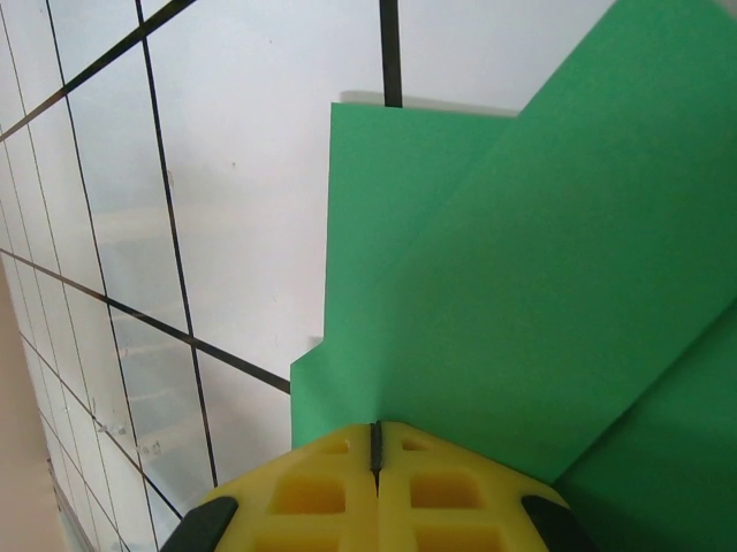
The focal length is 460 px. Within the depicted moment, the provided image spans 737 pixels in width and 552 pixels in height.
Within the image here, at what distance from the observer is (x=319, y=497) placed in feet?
0.236

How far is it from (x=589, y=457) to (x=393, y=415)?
36mm

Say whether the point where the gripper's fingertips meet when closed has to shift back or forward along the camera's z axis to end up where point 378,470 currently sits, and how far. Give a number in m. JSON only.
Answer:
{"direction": "back", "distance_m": 0.023}

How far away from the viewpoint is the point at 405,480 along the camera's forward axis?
0.068 metres

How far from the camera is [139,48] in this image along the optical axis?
14.1cm

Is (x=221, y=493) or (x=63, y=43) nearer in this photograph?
(x=221, y=493)

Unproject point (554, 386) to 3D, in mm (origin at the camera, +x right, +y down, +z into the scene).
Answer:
(26, 15, 64)

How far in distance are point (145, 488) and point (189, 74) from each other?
0.231 meters

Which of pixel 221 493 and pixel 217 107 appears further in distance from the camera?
pixel 217 107

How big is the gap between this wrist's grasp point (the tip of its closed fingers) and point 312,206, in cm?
5.2

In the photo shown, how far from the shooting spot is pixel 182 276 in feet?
0.506

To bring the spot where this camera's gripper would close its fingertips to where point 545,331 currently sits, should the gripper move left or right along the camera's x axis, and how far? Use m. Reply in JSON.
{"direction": "right", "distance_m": 0.022}

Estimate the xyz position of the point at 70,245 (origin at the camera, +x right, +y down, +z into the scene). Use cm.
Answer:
(-17.3, -2.1, 26.2)

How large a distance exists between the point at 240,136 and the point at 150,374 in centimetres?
13.7

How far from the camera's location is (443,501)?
0.072 meters

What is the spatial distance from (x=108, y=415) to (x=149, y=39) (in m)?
0.237

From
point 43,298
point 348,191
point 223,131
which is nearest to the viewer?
point 348,191

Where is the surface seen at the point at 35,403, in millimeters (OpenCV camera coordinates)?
(-427, 157, 577)

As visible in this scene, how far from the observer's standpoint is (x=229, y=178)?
119 mm

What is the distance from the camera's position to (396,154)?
7.6 centimetres

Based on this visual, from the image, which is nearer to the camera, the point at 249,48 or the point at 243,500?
the point at 243,500

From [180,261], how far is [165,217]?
0.053 feet

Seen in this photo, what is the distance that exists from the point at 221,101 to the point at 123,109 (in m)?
0.071

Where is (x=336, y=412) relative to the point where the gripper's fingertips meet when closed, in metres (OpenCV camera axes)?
(-0.009, -0.005, 0.008)

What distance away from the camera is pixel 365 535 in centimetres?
5.6

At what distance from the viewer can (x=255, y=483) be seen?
2.65 inches

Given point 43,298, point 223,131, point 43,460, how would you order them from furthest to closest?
point 43,460, point 43,298, point 223,131
